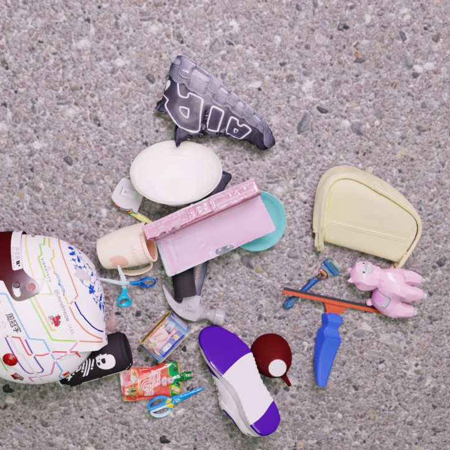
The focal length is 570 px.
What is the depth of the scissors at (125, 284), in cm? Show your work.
Edges: (117, 305), (153, 277)
True size across the view ~ 9.2 cm
Apparent size = sqrt((153 - 117)**2 + (305 - 277)**2) = 46 px
Distance = focal length * true size / apparent size = 570 * 9.2 / 46 = 114.0 cm
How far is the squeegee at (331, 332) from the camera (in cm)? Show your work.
Edges: (324, 295), (324, 387)
True size across the view ~ 19.3 cm
Apparent size = 387 - 295 = 92 px
Distance = focal length * true size / apparent size = 570 * 19.3 / 92 = 119.6 cm
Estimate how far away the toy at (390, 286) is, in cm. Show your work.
Edges: (347, 280), (424, 296)
True size across the view ~ 16.1 cm
Apparent size = sqrt((424 - 347)**2 + (296 - 280)**2) = 79 px
Distance = focal length * true size / apparent size = 570 * 16.1 / 79 = 116.2 cm
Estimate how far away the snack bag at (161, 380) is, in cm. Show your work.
Edges: (121, 385), (193, 376)
True size across the view ~ 15.4 cm
Apparent size = sqrt((193 - 121)**2 + (385 - 376)**2) = 73 px
Distance = focal length * true size / apparent size = 570 * 15.4 / 73 = 120.2 cm
